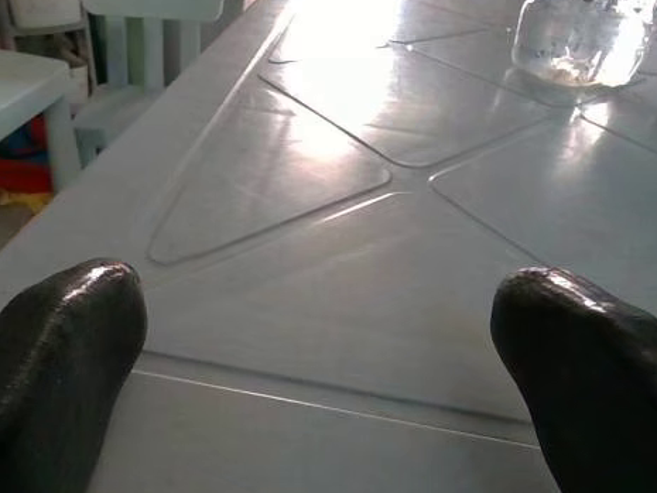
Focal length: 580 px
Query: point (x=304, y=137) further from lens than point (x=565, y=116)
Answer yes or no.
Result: no
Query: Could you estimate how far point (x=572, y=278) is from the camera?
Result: 0.094m
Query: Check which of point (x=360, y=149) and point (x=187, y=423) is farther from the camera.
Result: point (x=360, y=149)
